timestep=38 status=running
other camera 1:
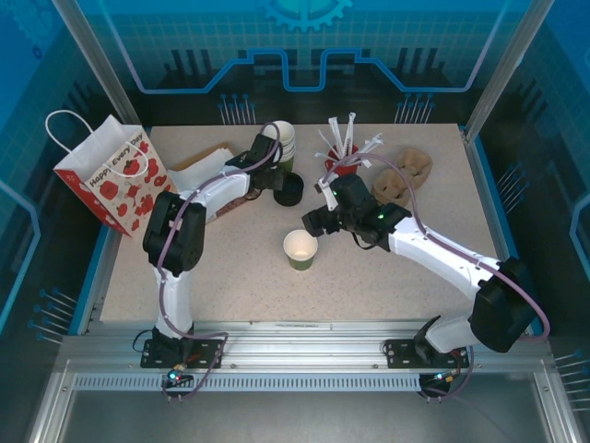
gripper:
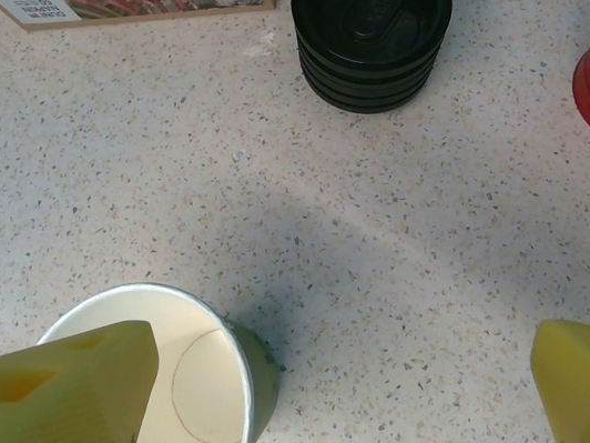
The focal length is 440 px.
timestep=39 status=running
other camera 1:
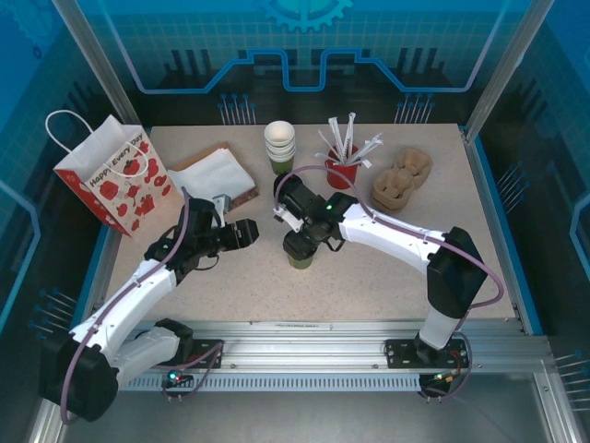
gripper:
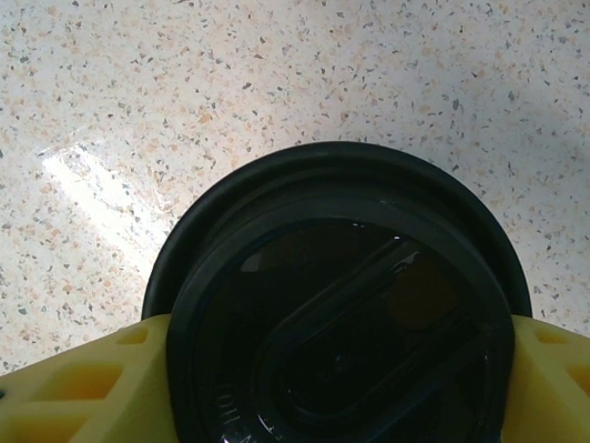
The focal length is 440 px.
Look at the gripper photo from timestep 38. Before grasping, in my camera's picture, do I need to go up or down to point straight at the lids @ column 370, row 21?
up
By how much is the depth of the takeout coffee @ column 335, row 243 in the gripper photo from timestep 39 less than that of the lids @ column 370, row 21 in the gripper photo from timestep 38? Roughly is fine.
18 centimetres
